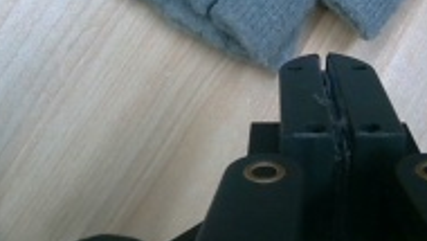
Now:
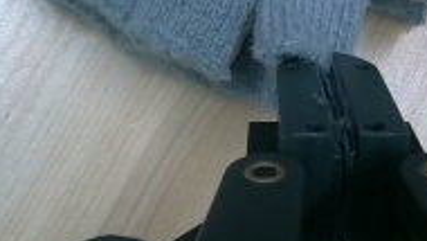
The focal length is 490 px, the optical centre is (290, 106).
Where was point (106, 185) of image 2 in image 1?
[148, 116]
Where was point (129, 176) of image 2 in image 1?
[165, 110]
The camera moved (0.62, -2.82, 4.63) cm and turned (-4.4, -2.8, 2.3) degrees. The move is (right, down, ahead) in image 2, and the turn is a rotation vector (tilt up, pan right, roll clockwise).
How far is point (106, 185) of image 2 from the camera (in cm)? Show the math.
Match in image 1: (148, 116)
Lens distortion: small
Corrected for the turn = (148, 116) rotated by (4.4, 2.8, -2.3) degrees = (173, 84)
Shift in y = 84 - 185 = -101 px
Pixels from centre = 84 - 106 = -22 px
Depth = (focal length · move down - pixels from centre · move ahead) / shift = (490 · (-2.82) - (-22) · 4.63) / (-101) = (-1381.8 - (-101.86)) / (-101) = -1279.94 / (-101) = 12.7 cm
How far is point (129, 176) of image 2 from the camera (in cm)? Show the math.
Match in image 1: (165, 110)
Lens distortion: small
Corrected for the turn = (165, 110) rotated by (4.4, 2.8, -2.3) degrees = (190, 77)
Shift in y = 77 - 176 = -99 px
Pixels from centre = 77 - 106 = -29 px
Depth = (focal length · move down - pixels from centre · move ahead) / shift = (490 · (-2.82) - (-29) · 4.63) / (-99) = (-1381.8 - (-134.27)) / (-99) = -1247.53 / (-99) = 12.6 cm
